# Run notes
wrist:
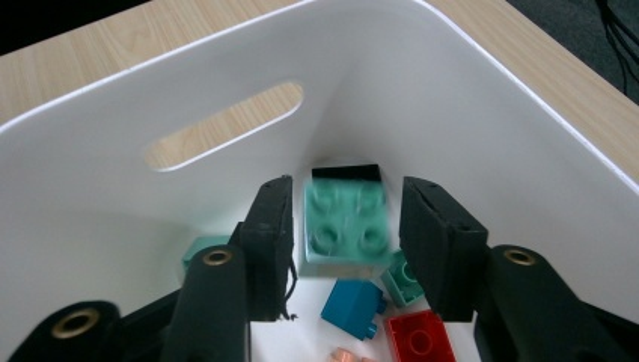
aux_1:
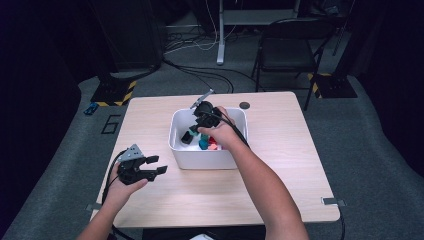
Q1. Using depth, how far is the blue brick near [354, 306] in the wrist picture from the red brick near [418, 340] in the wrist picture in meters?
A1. 0.040 meters

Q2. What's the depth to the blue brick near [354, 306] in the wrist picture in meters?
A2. 0.196 meters

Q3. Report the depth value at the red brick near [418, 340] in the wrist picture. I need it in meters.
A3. 0.188 meters

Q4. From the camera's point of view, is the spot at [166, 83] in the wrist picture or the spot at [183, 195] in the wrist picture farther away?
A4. the spot at [183, 195] in the wrist picture

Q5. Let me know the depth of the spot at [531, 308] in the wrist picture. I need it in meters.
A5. 0.054 meters

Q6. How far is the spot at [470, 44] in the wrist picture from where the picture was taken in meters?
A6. 0.118 meters

